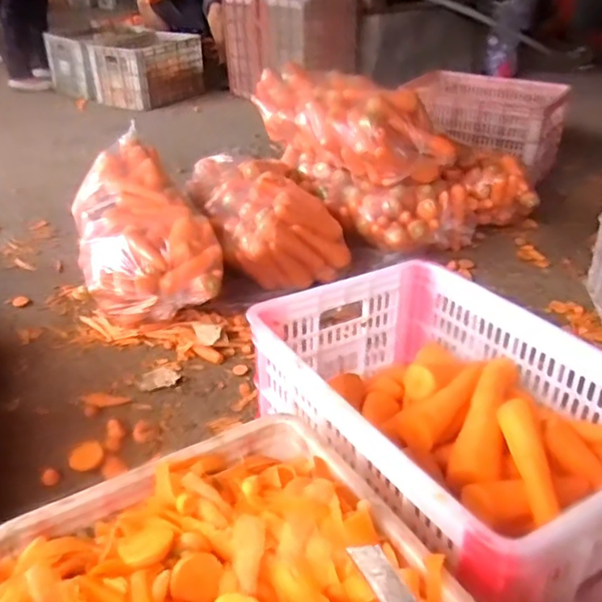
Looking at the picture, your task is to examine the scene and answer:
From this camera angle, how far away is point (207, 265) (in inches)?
50.53

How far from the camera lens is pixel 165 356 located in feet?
4.10

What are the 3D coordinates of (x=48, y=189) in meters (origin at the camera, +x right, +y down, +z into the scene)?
(-0.785, -0.345, 1.929)

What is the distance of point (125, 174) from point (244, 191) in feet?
0.91

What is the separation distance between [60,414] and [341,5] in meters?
2.09

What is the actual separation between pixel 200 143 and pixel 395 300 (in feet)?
4.99

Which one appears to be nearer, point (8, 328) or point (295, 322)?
point (295, 322)

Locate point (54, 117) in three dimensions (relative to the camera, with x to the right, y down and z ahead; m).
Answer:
(-0.971, -0.722, 2.450)

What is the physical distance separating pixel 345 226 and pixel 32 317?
2.511 ft

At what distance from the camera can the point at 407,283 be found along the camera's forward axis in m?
1.02

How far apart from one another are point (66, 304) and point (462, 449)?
956 millimetres

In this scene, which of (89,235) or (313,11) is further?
(313,11)

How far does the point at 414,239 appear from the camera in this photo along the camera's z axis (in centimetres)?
152.2

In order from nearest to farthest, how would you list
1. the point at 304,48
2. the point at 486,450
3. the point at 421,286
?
the point at 486,450 → the point at 421,286 → the point at 304,48

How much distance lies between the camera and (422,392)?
84.0cm

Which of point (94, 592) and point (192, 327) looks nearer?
point (94, 592)

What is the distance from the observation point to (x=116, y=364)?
1217mm

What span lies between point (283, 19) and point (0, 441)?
6.546 feet

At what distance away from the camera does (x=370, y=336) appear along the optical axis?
103.4 cm

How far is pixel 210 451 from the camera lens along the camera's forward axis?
679 millimetres

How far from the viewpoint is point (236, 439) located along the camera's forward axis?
69.5cm

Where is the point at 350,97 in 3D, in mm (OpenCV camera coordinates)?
(123, -505, 1541)

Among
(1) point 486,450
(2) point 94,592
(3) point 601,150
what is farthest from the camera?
(3) point 601,150
